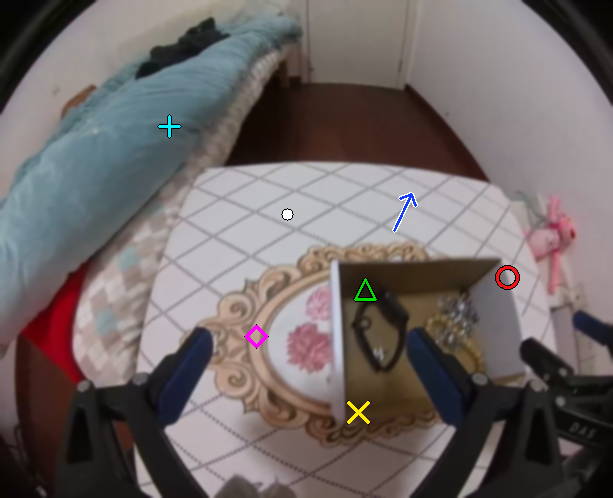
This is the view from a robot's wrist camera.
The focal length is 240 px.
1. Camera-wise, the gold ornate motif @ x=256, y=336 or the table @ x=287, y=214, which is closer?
the gold ornate motif
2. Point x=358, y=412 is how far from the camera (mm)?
around 181mm
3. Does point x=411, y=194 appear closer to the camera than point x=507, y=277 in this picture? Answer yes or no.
no
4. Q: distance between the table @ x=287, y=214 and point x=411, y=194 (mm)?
around 182mm
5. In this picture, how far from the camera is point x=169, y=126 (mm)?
around 264mm
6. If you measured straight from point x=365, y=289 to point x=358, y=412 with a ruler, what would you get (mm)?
around 119mm
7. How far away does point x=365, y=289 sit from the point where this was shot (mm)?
around 217mm
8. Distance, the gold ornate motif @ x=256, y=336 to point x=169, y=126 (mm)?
around 319mm
